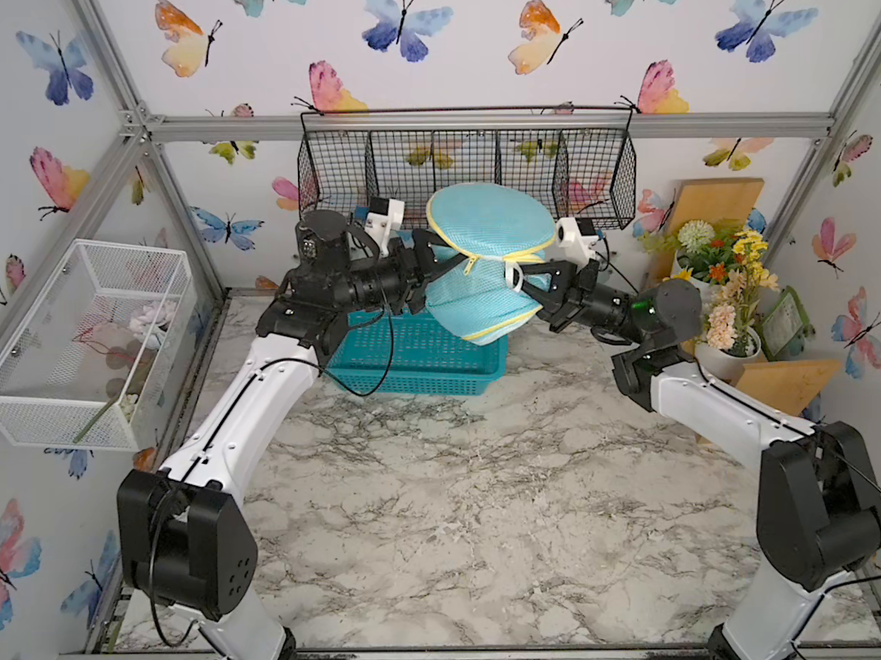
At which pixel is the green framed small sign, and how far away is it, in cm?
(787, 319), 112.6 cm
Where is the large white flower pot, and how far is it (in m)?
(713, 244), 0.994 m
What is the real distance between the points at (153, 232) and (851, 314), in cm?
125.5
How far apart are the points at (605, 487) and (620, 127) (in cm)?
61.2
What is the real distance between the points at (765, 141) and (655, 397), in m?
0.64
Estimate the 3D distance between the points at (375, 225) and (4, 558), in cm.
63.0
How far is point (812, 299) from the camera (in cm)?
109.7
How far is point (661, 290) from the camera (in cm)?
62.0
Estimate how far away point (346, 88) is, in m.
0.93
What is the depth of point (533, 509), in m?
0.92
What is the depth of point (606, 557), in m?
0.87
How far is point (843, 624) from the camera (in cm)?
80.6
